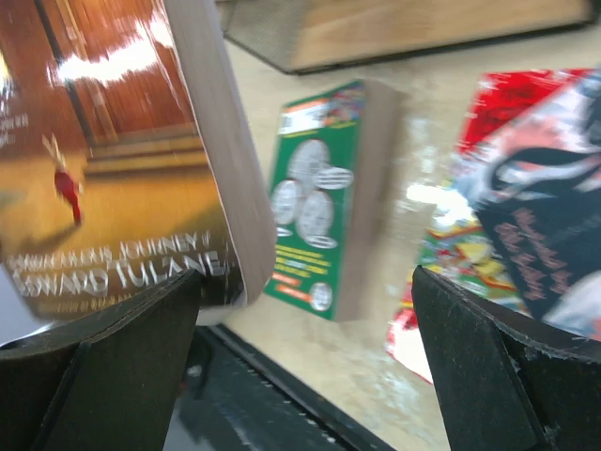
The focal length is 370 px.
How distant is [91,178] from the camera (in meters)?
0.138

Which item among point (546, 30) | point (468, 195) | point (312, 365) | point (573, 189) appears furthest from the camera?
point (312, 365)

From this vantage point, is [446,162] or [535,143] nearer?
[535,143]

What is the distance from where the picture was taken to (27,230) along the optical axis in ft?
0.507

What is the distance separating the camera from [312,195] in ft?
1.086

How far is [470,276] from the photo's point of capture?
0.717 feet

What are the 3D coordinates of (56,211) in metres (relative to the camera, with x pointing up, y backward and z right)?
(0.008, -0.147, -0.101)

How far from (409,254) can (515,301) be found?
0.290 feet

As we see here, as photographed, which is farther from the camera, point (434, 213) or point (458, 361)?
point (434, 213)

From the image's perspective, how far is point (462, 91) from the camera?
264mm

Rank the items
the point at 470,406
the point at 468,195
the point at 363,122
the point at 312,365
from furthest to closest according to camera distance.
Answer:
the point at 312,365, the point at 363,122, the point at 468,195, the point at 470,406

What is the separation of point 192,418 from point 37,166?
0.418 metres

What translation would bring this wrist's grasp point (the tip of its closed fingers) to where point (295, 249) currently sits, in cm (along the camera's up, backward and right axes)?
(0.1, -18.7, -1.0)

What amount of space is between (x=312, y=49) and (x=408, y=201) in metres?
0.210

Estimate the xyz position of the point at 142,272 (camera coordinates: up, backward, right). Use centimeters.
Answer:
(-1.7, -14.7, -6.6)

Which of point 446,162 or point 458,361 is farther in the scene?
point 446,162

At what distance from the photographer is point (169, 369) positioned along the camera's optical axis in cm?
11.6

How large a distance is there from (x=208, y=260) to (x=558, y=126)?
169 mm

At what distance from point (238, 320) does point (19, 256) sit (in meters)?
0.293

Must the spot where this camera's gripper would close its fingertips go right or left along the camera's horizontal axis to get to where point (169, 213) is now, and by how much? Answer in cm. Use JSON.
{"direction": "left", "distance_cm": 4.9}

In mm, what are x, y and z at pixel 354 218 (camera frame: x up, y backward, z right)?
(10, -291, 37)

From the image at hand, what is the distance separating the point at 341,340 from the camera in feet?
1.027

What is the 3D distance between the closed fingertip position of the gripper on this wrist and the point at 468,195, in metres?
0.104

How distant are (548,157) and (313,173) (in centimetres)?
19.7

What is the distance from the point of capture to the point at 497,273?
0.677ft

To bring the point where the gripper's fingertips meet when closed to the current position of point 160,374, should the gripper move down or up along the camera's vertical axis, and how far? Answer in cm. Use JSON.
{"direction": "down", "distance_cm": 2.5}

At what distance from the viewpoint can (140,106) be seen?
125mm
